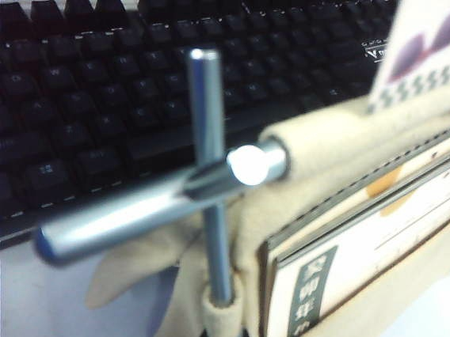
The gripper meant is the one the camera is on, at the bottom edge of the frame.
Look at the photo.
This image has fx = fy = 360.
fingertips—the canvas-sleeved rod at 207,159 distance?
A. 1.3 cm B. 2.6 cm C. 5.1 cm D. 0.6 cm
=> C. 5.1 cm
